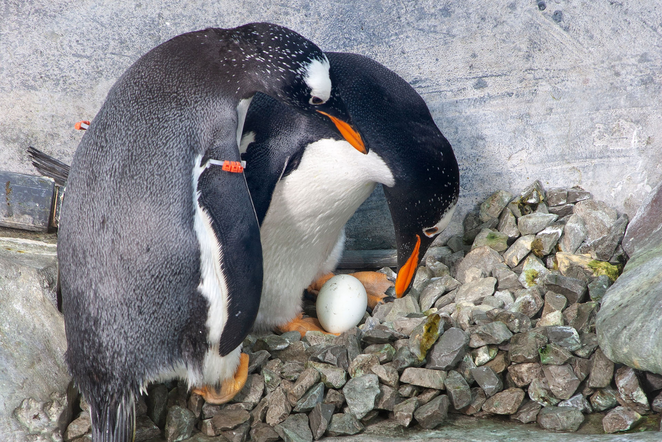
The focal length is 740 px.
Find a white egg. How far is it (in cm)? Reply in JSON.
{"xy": [341, 303], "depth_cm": 84.6}
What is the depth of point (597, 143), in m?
0.936
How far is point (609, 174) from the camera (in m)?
0.943
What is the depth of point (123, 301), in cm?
65.9
